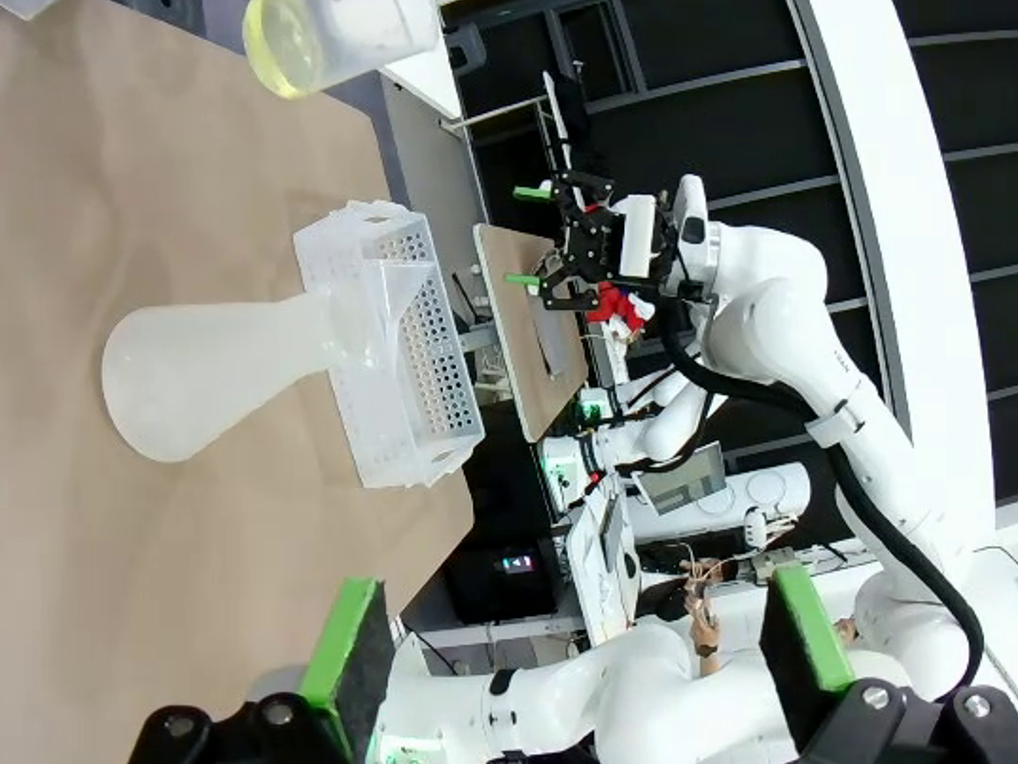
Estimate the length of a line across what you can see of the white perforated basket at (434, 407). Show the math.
True size ≈ 29.0 cm
Opposite edges: (351, 202), (429, 485)
Size in the image = √((429 − 351)² + (485 − 202)²) = 294 px
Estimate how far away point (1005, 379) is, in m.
4.23
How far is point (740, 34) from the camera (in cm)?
438.9
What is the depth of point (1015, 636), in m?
3.30
